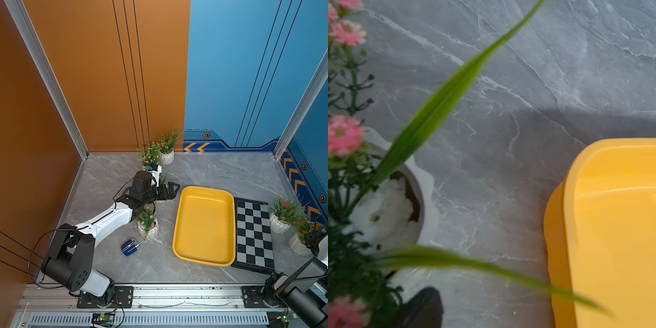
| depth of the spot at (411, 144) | 146mm |
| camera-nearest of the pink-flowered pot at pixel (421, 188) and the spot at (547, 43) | the pink-flowered pot at pixel (421, 188) |
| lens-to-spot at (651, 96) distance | 368mm |
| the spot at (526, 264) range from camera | 263mm |
